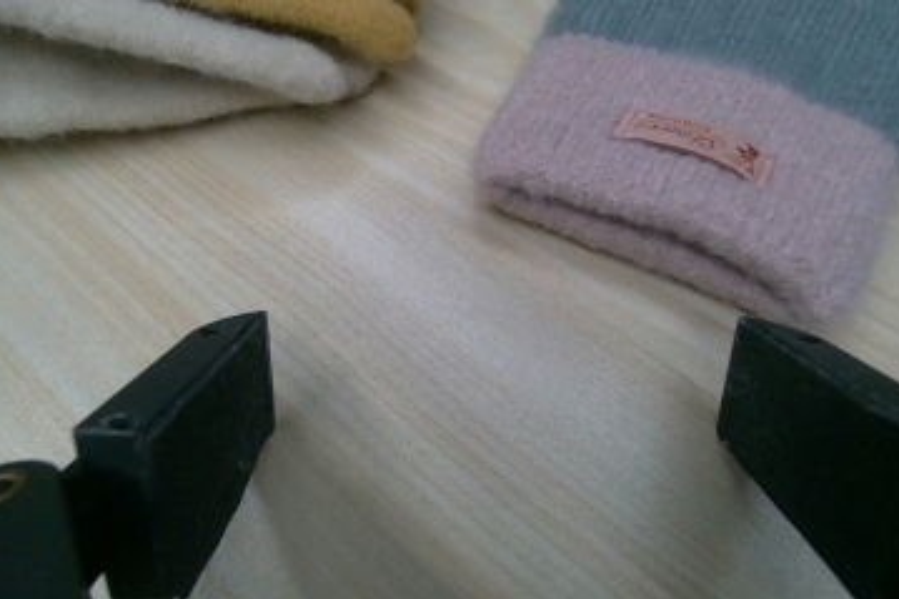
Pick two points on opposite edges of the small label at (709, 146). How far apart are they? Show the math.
Real span ≈ 3.0 cm
Endpoints: (625, 117), (769, 168)
Span in the image = √((769 − 625)² + (168 − 117)²) = 153 px
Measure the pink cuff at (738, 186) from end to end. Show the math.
Real span ≈ 8.0 cm
Endpoints: (511, 95), (878, 243)
Span in the image = √((878 − 511)² + (243 − 95)²) = 396 px
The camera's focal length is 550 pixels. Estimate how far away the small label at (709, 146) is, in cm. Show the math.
Depth = focal length × real span ÷ span in the image = 550 × 3.0 ÷ 153 = 10.8 cm
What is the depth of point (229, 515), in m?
0.072
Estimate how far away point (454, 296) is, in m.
0.114
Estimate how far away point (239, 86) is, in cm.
13.3
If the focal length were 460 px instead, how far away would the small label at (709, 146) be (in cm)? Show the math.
Depth = focal length × real span ÷ span in the image = 460 × 3.0 ÷ 153 = 9.0 cm
